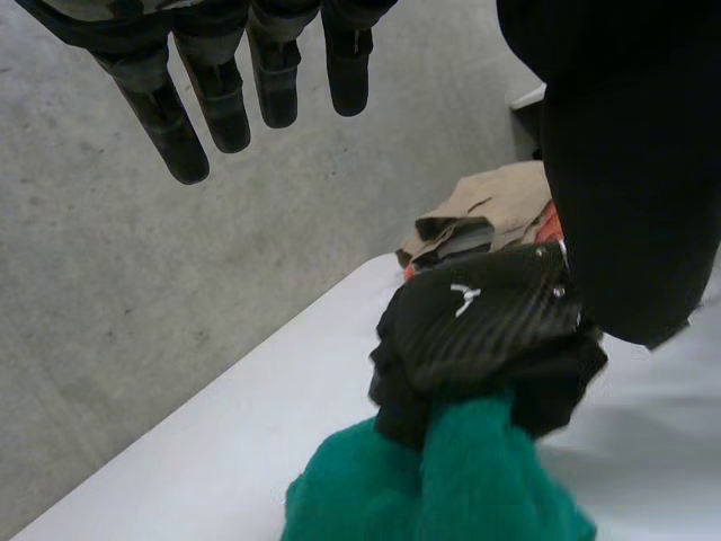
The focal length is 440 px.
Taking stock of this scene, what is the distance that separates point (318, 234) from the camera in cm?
91.8

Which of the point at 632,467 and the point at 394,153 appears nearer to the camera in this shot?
the point at 632,467

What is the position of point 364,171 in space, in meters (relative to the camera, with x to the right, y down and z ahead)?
(0.007, -0.240, 1.036)

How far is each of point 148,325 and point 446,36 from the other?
1211mm

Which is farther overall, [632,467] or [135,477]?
[135,477]

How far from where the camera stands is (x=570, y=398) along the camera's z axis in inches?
8.60

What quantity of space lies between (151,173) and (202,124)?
0.425ft

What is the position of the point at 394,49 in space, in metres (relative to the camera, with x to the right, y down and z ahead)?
(0.088, -0.594, 1.160)

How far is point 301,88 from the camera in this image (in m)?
0.919

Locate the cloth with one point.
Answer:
[451,485]

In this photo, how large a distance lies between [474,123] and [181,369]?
3.855ft

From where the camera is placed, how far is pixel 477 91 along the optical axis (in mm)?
1463

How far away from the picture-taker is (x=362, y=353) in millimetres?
585

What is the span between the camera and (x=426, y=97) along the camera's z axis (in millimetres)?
1244

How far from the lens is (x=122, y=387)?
631 mm

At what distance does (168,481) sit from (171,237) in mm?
368

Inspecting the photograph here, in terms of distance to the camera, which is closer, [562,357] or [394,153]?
[562,357]

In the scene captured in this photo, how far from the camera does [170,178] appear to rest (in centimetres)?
70.7
